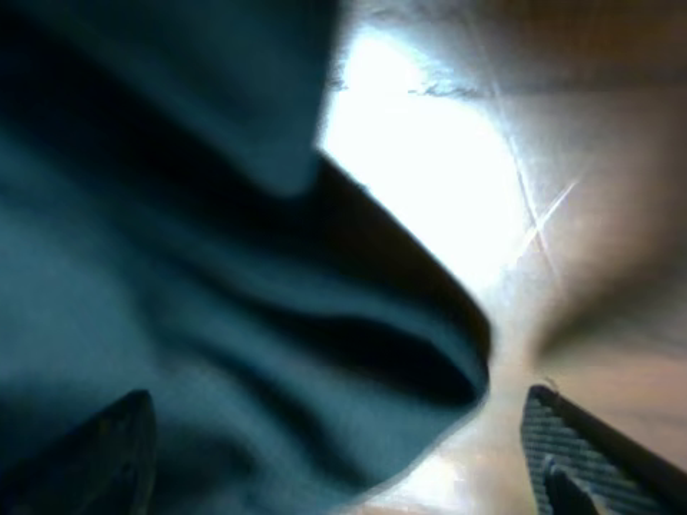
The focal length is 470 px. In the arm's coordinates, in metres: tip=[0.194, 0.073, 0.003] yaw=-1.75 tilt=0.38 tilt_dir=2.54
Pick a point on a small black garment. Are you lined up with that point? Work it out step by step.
Small black garment: at (133, 248)
Spot straight below the gripper: (337, 403)
Offset right in the picture: about -0.036 m
Offset up in the picture: about 0.037 m
Picture right, in the arm's axes = (cos(yaw), sin(yaw)) = (cos(-1.75), sin(-1.75)) = (-0.178, -0.984)
Picture up, in the arm's axes = (-sin(yaw), cos(yaw)) = (0.984, -0.178)
Move = offset right * picture right + offset up * picture up = -0.036 * (-0.178, -0.984) + 0.037 * (0.984, -0.178) = (0.043, 0.029) m
New position = tip + move = (0.194, 0.073) + (0.043, 0.029) = (0.237, 0.102) m
Distance to move = sqrt(0.043^2 + 0.029^2) = 0.052 m
Lined up (within 0.02 m)? 0.052 >= 0.02, so no
